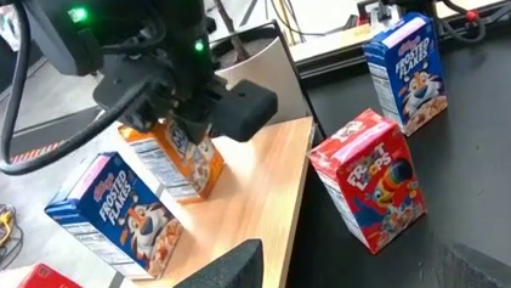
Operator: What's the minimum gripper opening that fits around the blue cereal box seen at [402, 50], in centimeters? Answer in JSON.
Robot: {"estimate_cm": 8.1}
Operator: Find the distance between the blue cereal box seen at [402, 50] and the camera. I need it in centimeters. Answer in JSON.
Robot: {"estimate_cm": 42.7}
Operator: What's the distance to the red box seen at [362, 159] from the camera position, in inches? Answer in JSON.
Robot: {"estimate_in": 12.9}
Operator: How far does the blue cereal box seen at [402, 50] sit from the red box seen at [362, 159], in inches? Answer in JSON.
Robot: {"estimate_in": 6.7}
